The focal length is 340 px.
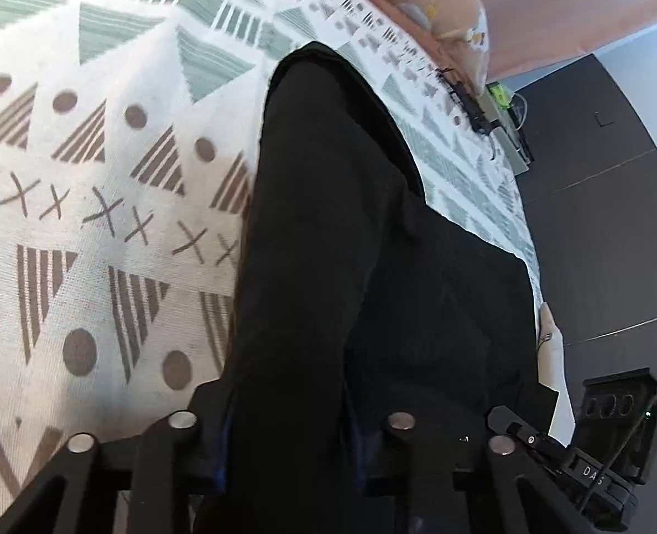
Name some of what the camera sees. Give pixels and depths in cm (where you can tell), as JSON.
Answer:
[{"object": "patterned bedspread", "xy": [42, 227], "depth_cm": 10.0}, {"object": "black garment", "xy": [346, 238]}]

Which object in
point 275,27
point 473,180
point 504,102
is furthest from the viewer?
point 504,102

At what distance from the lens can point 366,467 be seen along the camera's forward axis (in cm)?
6.6

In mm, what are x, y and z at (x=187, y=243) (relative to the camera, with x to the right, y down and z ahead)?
(-65, -11, 148)

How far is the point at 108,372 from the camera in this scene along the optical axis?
0.11 meters

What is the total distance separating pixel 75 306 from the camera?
104 millimetres

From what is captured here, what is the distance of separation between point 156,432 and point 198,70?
0.694 ft

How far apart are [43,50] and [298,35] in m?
0.25

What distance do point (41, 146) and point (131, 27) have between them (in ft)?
0.38

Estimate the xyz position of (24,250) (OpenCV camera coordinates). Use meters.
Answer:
(-0.117, -0.007, 0.093)

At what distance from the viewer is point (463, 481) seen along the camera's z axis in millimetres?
65

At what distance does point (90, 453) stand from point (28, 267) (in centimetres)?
8.4

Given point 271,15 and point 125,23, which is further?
point 271,15

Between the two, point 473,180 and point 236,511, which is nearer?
point 236,511

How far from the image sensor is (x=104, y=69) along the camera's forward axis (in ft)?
0.44

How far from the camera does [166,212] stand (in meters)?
0.14

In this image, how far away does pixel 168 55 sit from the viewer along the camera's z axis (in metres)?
0.17

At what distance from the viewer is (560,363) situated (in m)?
0.50
